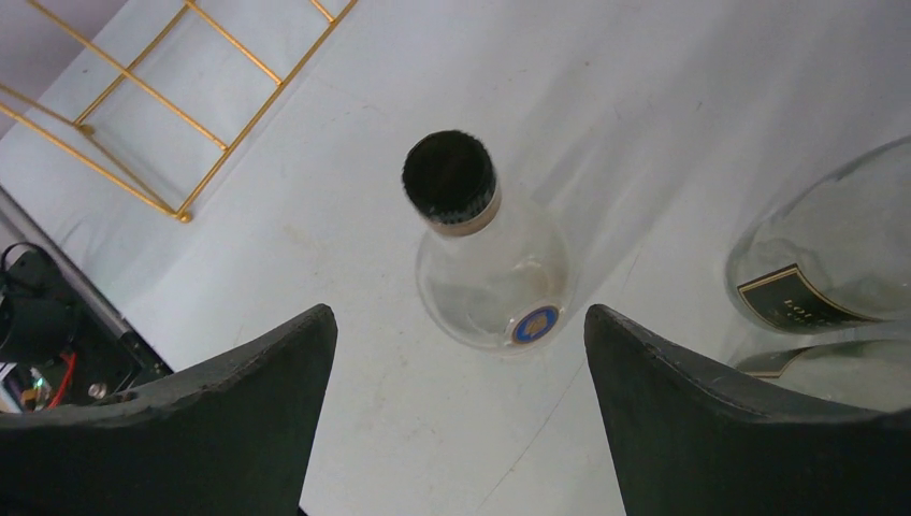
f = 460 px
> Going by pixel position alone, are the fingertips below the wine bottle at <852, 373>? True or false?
false
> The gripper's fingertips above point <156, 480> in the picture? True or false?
true
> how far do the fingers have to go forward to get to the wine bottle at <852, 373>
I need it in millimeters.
about 6 millimeters
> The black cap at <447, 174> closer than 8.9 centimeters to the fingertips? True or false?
true
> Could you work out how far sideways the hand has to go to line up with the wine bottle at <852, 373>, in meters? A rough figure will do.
right 0.17 meters
